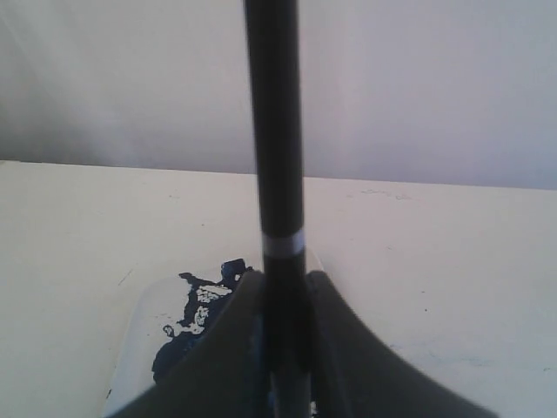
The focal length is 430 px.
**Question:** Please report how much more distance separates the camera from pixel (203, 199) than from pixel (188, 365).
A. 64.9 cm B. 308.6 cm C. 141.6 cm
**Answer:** A

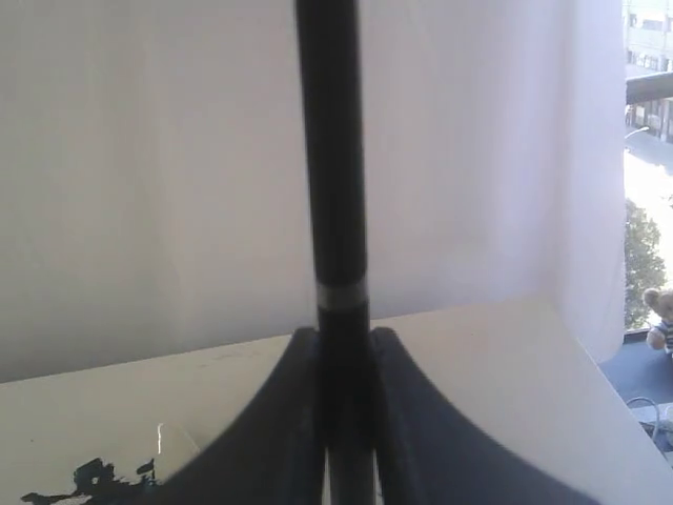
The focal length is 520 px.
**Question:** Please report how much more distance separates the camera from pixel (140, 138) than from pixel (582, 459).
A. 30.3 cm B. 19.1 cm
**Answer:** B

